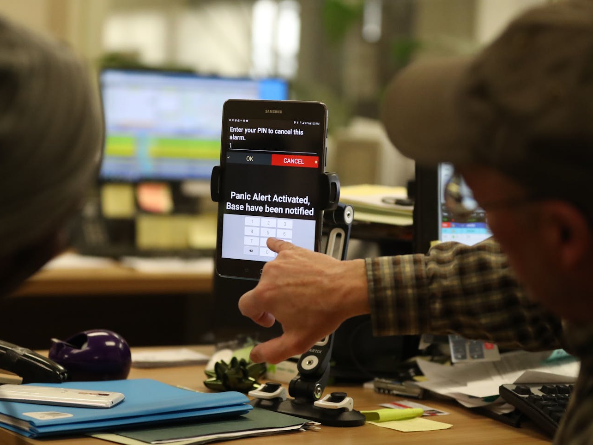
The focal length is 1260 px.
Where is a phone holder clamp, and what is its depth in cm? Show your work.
Pixel: (317, 359)
Endpoints: (305, 418), (343, 204)
Size in the image = sqrt((343 - 305)^2 + (418 - 204)^2) = 217 px
Real size: about 24.7 cm
Distance = focal length * real size / size in the image = 1260 * 24.7 / 217 = 143.4 cm
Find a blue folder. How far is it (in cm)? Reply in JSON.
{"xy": [112, 418], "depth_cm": 129.3}
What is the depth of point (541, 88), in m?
0.98
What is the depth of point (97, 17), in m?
3.49
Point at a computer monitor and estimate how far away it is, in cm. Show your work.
Pixel: (169, 121)
Endpoints: (105, 142), (287, 83)
Size in the image = sqrt((287 - 105)^2 + (142 - 83)^2) = 191 px
Real size: about 42.2 cm
Distance = focal length * real size / size in the image = 1260 * 42.2 / 191 = 278.4 cm
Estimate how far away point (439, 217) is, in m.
1.63
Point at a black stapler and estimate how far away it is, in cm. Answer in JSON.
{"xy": [8, 359], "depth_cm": 144.5}
